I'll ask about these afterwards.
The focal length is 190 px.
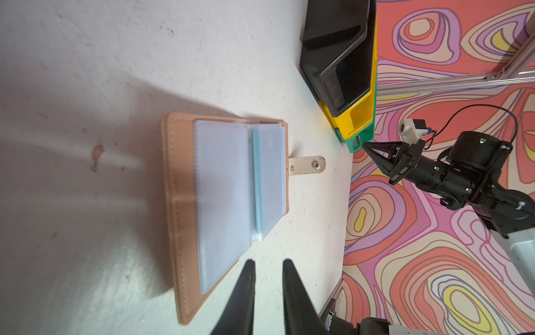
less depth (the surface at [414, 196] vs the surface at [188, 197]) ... the surface at [188, 197]
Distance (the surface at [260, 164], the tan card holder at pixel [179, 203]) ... 81 mm
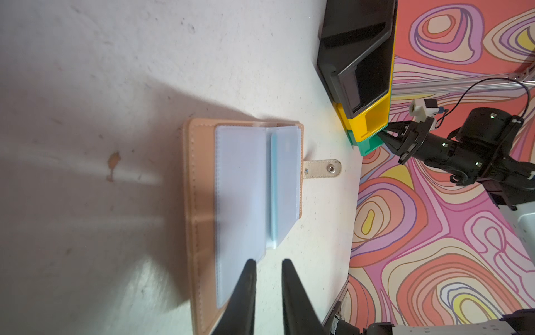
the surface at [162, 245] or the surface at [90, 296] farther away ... the surface at [162, 245]
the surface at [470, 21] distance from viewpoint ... 498 mm
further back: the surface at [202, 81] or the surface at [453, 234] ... the surface at [453, 234]
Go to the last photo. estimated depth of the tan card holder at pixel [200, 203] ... 88 mm
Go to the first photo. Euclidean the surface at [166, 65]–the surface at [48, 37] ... 40 mm
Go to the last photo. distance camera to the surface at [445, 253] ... 612 mm
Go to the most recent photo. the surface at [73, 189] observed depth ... 61 mm
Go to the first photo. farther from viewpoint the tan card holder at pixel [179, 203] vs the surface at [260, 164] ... the surface at [260, 164]
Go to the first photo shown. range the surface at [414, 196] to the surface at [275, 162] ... 734 mm
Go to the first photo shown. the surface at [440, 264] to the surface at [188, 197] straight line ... 850 mm
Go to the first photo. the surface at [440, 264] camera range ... 615 mm
